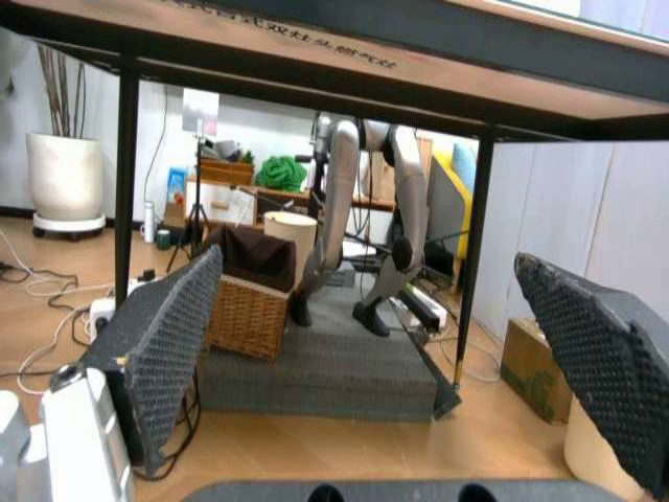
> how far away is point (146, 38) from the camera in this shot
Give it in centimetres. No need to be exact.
roughly 66 centimetres
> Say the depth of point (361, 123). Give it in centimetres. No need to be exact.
roughly 124 centimetres
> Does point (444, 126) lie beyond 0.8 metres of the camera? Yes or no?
yes
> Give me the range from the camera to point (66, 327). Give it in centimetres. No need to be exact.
roughly 130 centimetres
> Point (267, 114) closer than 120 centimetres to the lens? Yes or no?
no
